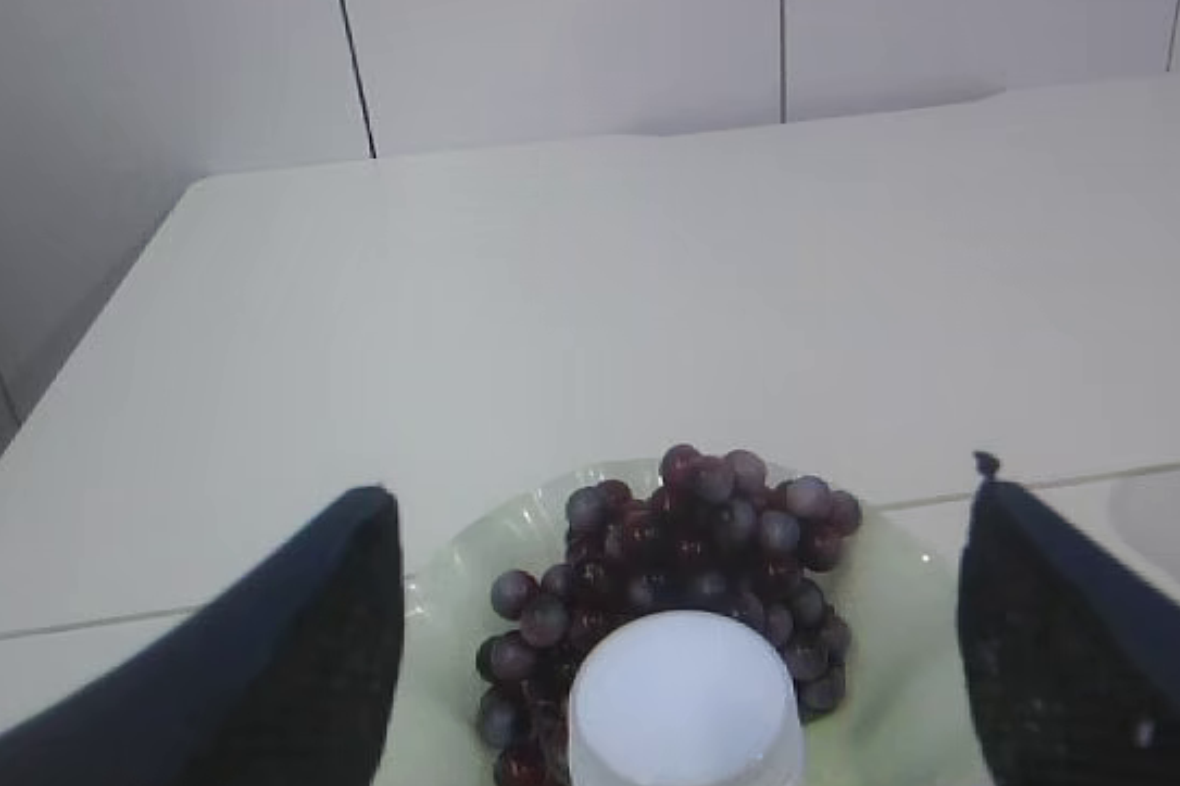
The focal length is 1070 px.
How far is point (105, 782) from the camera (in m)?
0.066
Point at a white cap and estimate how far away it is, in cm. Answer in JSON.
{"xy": [685, 748], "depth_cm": 17.8}
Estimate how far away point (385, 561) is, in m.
0.112
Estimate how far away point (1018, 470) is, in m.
0.550
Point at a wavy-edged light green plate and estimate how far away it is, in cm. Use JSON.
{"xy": [898, 739], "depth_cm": 38.3}
